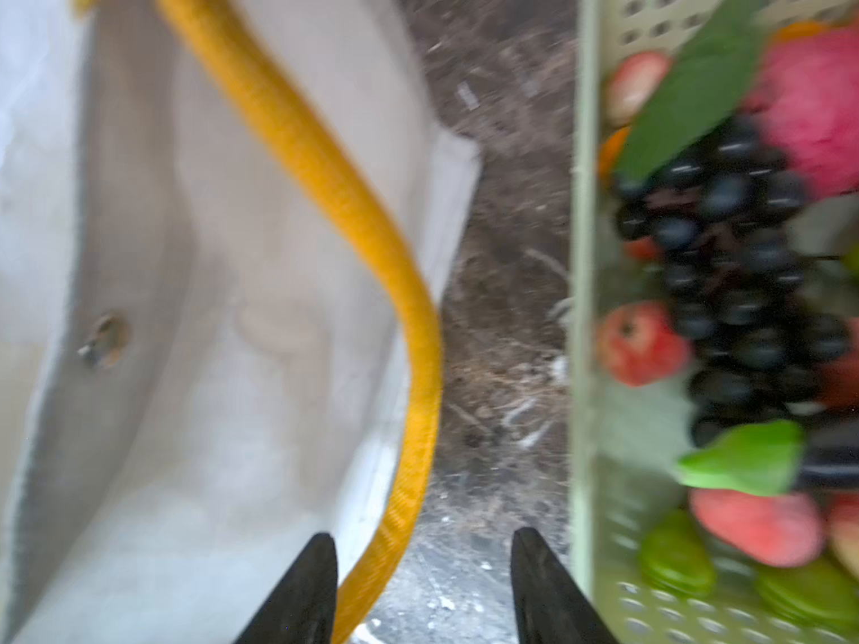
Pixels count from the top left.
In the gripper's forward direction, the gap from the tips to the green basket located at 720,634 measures 2.5 cm.
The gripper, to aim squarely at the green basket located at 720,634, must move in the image down.
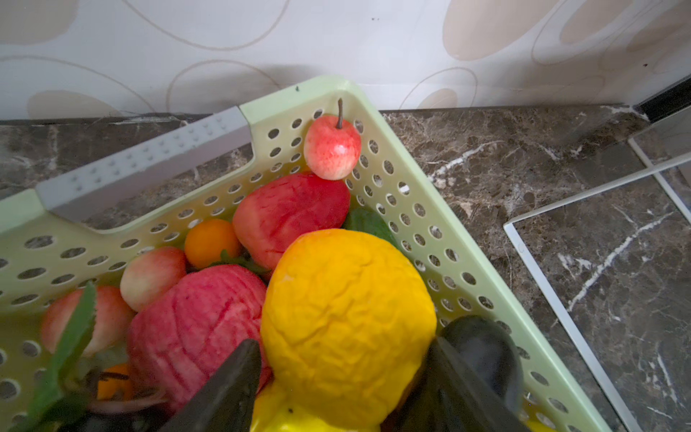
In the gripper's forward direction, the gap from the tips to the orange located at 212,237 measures 6.7 cm.
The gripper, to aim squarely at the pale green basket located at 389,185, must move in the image up.
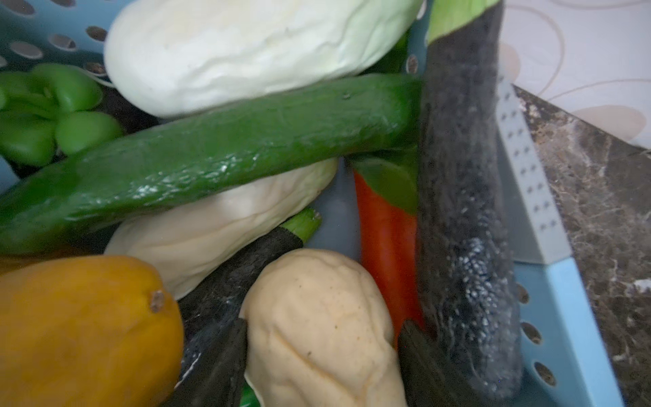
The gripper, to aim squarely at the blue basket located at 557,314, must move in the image up.
